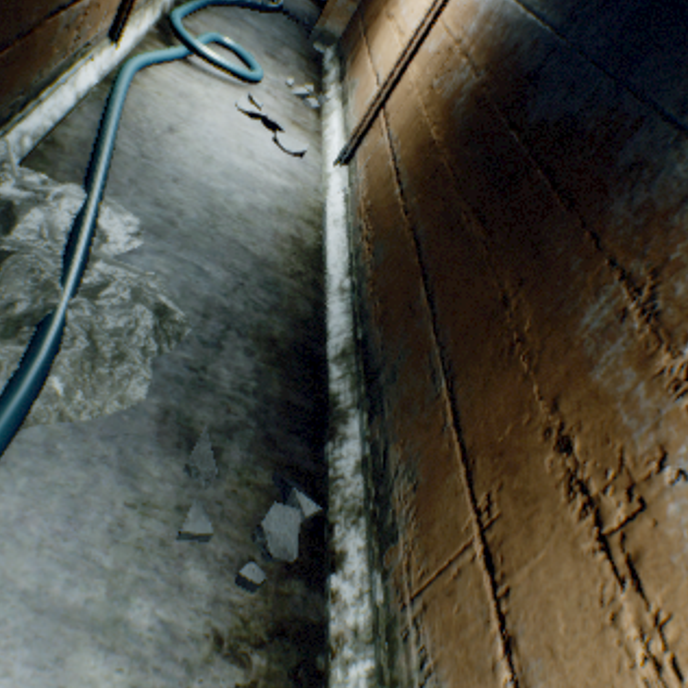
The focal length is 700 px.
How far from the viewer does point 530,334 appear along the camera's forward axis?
190 cm

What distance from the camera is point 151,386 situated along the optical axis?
2417 mm

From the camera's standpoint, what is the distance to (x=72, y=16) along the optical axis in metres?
3.00

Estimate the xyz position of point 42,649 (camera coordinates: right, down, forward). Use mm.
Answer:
(-688, 685, 1644)

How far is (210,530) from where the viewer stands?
2.07 metres

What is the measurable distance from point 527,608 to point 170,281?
1.96 metres

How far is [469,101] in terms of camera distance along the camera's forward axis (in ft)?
9.96

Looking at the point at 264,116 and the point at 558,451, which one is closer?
the point at 558,451

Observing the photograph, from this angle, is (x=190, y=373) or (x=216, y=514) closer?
(x=216, y=514)

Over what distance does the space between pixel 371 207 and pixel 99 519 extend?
7.56 ft

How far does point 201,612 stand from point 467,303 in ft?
3.99

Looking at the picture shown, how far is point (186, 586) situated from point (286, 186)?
285 centimetres

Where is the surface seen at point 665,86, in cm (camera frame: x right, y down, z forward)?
(84, -68, 178)

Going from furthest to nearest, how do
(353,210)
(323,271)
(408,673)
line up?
(353,210)
(323,271)
(408,673)

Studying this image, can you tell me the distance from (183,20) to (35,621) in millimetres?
5347

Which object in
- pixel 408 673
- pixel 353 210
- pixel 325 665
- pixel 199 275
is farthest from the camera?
pixel 353 210

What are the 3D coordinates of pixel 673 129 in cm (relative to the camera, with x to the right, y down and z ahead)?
(81, -53, 168)

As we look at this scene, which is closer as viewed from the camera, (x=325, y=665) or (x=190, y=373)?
(x=325, y=665)

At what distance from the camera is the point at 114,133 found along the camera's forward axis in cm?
342

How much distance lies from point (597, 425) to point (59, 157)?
2684mm

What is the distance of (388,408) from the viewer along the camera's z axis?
8.28 feet

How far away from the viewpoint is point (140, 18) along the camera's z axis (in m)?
4.76

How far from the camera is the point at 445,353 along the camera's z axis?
2.30 meters
